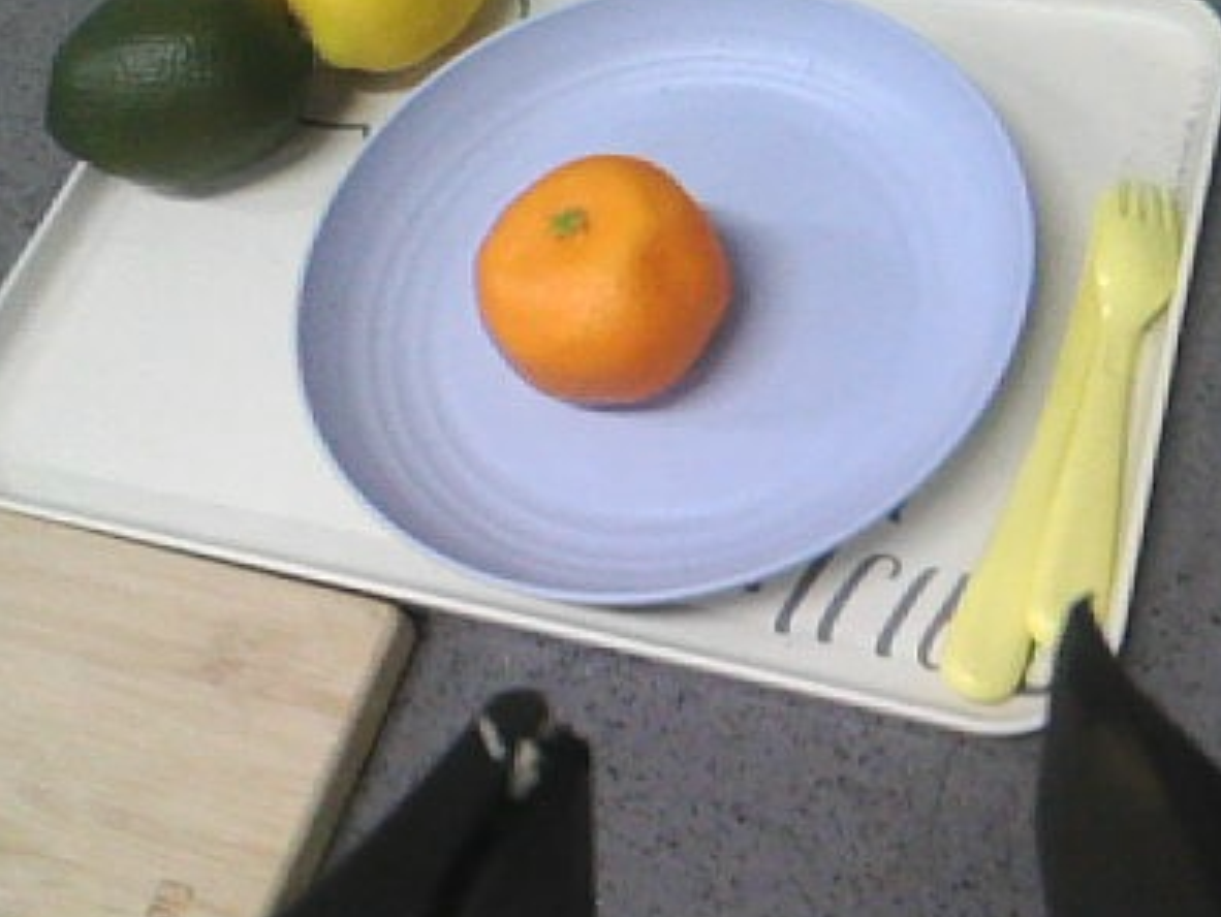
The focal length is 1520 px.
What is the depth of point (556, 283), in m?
0.423
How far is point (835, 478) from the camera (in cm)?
44.8
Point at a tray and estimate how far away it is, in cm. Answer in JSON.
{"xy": [119, 394], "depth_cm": 50.0}
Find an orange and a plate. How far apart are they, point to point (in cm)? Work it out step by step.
Orange: at (602, 271), depth ≈ 42.1 cm
Plate: at (856, 175), depth ≈ 50.6 cm
Gap in the image plane ≈ 8.4 cm
Depth gap = 50.6 − 42.1 = 8.5 cm
Total distance = √(gap in the image plane² + depth gap²) = √(8.4² + 8.5²) = 12.0 cm
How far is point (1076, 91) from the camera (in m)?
0.511
